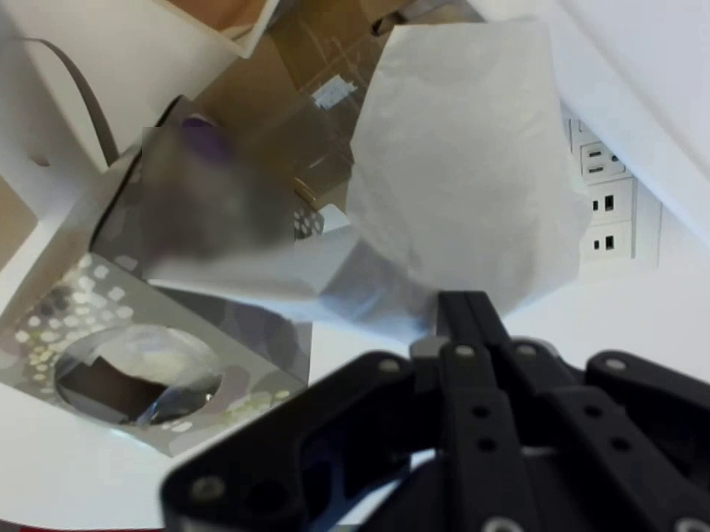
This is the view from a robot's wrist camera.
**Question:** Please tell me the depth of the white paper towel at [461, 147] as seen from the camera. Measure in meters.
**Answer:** 0.177 m.

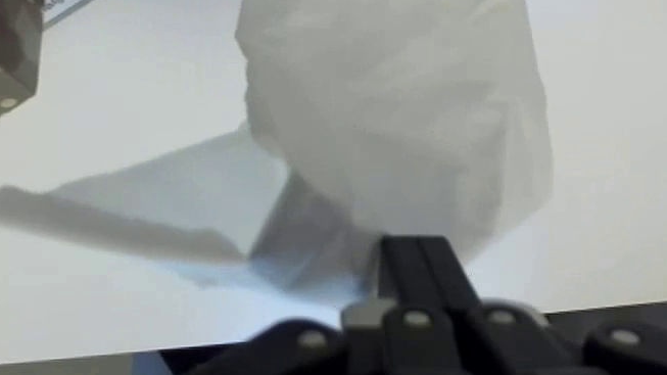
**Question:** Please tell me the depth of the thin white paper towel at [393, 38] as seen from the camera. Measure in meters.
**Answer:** 0.182 m.

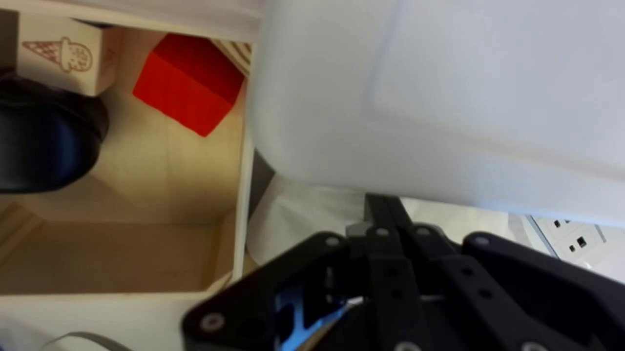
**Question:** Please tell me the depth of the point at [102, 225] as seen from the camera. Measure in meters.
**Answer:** 0.207 m.

